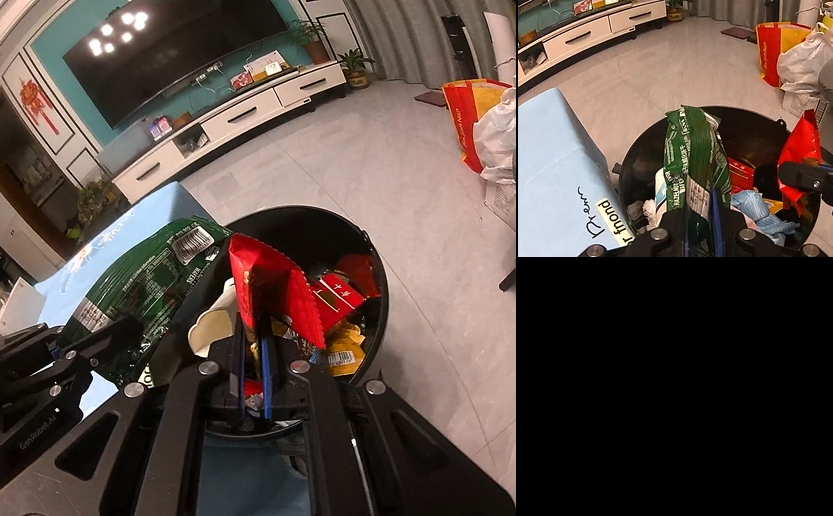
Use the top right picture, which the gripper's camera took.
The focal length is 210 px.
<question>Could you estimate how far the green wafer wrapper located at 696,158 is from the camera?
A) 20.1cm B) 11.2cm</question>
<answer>B</answer>
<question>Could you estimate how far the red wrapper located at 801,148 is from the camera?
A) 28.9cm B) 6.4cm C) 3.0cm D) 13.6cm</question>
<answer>D</answer>
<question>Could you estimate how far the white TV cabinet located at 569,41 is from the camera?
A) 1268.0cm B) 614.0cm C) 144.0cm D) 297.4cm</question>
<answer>C</answer>
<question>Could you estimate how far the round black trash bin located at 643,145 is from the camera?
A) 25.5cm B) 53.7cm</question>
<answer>A</answer>
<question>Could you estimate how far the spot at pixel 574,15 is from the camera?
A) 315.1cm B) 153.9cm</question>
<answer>B</answer>
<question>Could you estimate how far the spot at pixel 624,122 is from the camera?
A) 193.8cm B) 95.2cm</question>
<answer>B</answer>
